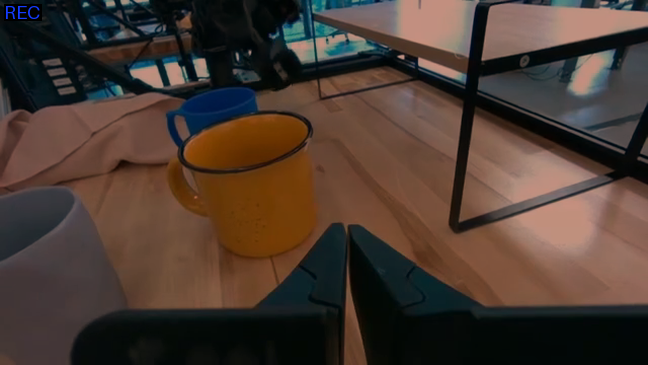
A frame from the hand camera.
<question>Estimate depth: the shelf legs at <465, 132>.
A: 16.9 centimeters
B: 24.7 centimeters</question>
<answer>B</answer>
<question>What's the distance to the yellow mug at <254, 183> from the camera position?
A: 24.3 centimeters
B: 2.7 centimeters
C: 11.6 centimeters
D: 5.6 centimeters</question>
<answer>A</answer>
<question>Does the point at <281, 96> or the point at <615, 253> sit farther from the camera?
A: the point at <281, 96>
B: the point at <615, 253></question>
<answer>A</answer>
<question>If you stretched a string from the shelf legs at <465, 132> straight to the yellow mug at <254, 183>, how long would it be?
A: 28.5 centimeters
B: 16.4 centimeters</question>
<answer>B</answer>
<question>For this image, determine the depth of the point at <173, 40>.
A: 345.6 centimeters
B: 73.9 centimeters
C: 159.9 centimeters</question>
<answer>C</answer>
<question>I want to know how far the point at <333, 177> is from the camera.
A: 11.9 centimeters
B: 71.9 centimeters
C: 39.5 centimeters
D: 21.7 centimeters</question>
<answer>C</answer>
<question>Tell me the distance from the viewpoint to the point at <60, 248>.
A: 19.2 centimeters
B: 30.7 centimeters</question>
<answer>A</answer>
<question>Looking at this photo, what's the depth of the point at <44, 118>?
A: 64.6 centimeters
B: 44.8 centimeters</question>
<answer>B</answer>
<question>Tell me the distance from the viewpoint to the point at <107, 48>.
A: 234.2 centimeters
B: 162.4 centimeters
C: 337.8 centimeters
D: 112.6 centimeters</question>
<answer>B</answer>
